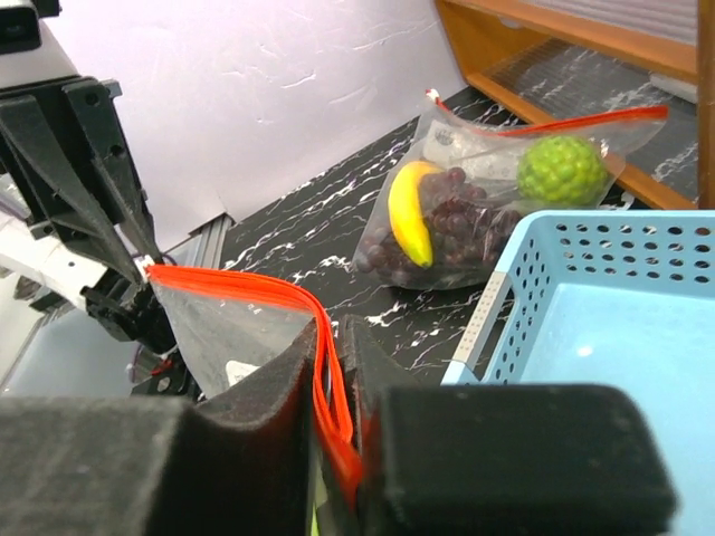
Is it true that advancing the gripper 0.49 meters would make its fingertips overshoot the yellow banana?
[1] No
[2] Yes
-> 2
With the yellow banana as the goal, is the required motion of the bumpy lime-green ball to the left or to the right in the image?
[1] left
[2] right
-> 1
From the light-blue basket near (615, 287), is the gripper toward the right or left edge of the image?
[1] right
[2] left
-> 2
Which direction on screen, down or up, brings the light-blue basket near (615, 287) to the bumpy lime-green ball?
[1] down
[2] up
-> 2
